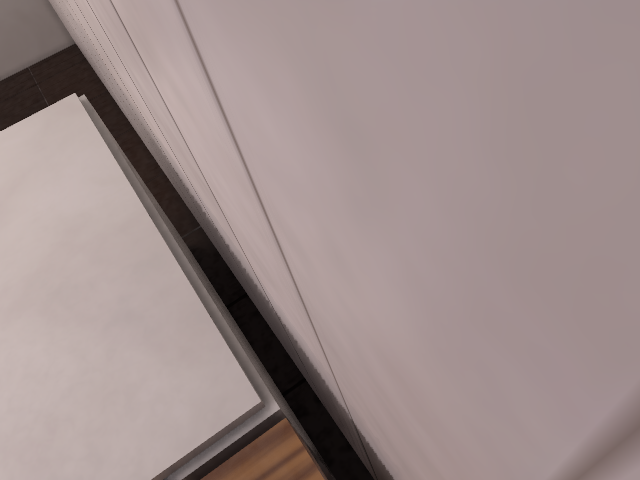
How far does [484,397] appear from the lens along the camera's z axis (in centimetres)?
22.1

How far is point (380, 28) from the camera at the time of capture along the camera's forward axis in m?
0.128

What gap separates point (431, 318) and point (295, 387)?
5.566 feet

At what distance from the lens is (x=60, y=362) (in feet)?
3.404

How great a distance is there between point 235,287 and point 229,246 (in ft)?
2.924

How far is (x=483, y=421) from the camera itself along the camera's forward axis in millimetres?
242

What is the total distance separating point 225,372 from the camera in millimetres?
963

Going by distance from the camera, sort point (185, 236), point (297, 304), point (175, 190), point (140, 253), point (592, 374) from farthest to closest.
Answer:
point (175, 190) > point (185, 236) > point (140, 253) > point (297, 304) > point (592, 374)

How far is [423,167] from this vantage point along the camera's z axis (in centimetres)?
15.0

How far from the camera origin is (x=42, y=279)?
1172mm

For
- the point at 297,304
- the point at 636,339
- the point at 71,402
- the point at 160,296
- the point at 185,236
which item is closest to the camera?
the point at 636,339

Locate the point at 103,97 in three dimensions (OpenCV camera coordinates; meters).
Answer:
(-1.297, -0.854, 3.076)

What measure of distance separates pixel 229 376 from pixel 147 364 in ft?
0.570

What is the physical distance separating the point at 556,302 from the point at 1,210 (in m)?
1.495

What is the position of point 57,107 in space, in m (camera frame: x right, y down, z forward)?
(-0.794, -0.401, 1.554)

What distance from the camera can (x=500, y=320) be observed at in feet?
0.537

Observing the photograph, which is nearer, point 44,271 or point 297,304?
point 297,304

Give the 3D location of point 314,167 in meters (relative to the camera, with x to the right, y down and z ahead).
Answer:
(-0.003, -0.035, 0.247)

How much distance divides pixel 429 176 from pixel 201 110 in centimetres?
33.9

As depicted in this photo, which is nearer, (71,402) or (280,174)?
(280,174)

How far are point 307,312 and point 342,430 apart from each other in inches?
44.41

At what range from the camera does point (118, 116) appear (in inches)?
115.83
